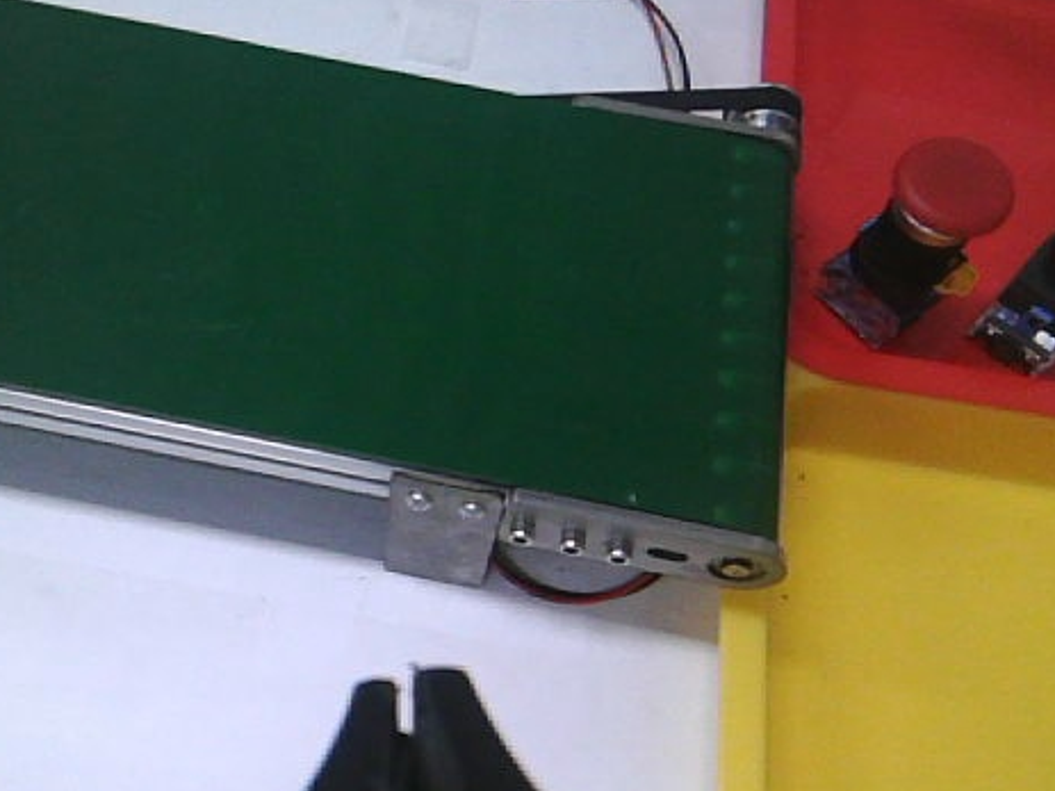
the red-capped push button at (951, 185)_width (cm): 3.7
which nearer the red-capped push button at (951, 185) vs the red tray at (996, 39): red-capped push button
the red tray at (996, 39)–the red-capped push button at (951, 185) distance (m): 0.191
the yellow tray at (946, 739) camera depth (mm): 360
